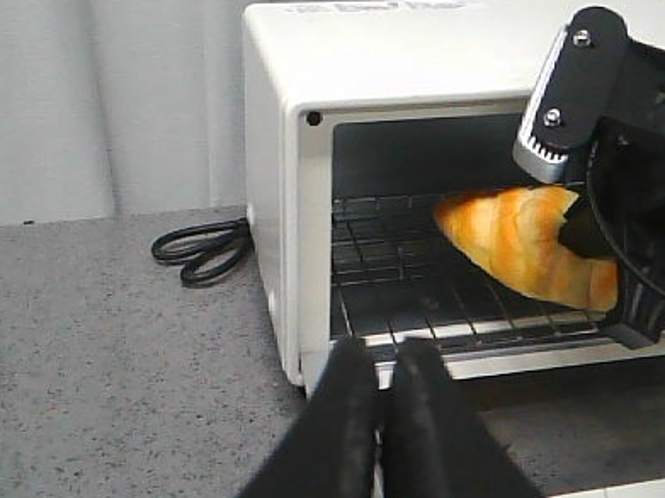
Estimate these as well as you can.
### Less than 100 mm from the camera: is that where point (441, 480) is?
Yes

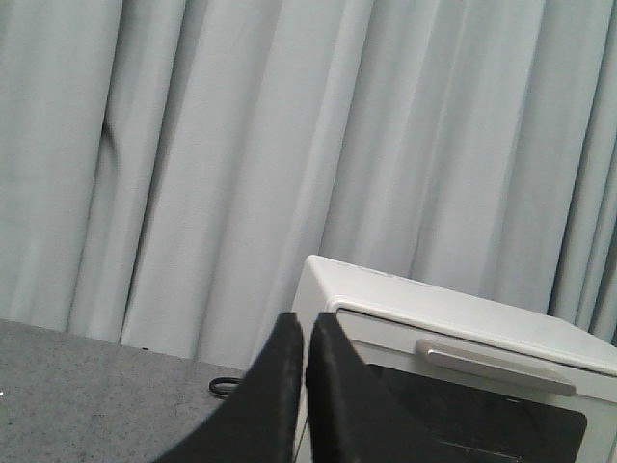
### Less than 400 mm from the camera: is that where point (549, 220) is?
No

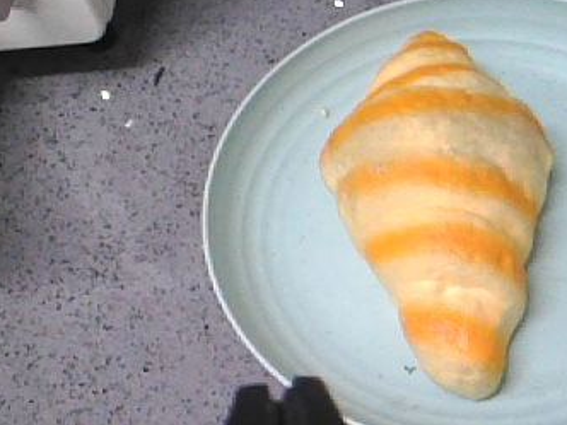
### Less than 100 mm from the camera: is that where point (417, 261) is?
No

